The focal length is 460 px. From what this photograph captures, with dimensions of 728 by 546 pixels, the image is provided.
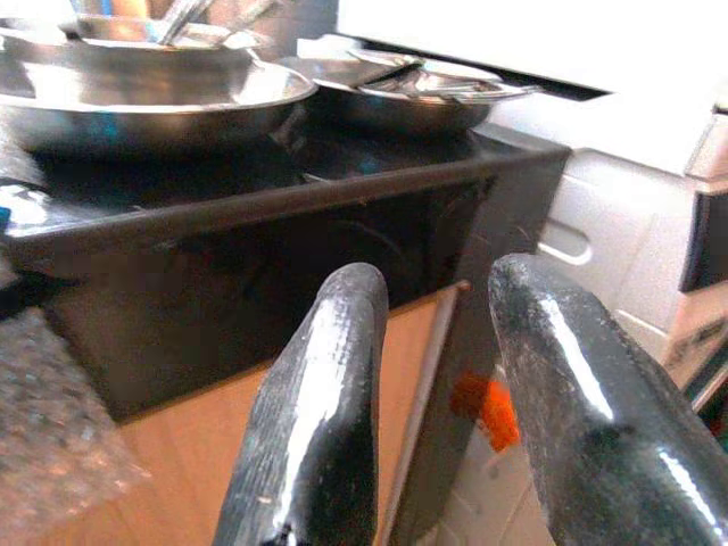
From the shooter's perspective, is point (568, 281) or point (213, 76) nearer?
point (568, 281)

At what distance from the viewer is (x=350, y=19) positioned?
1.889ft

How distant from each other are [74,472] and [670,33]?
474 mm

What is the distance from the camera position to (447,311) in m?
0.393

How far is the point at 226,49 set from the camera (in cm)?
24.8

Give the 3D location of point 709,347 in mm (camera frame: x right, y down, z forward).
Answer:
(373, 89, 482)

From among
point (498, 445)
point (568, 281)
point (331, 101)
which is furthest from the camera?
point (498, 445)

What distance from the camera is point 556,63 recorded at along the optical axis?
0.422m

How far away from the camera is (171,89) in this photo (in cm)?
23.8

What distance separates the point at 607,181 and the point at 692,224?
7.4 centimetres

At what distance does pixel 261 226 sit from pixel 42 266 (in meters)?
0.087

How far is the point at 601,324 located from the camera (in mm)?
66

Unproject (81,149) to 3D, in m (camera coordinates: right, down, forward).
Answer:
(-0.127, -0.052, 0.203)

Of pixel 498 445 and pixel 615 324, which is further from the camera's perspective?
pixel 498 445

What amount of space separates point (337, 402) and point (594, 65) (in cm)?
44.6

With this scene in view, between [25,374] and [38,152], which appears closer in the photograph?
[25,374]

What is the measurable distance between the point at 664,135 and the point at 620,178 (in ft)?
0.149

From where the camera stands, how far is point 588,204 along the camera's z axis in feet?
1.364

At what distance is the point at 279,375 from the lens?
6.3 centimetres

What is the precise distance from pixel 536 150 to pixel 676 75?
130 millimetres

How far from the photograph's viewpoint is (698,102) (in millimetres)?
348

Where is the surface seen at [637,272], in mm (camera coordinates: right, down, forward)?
(242, 7, 396)

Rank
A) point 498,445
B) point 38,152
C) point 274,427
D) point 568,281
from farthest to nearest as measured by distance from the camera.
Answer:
point 498,445 > point 38,152 > point 568,281 > point 274,427
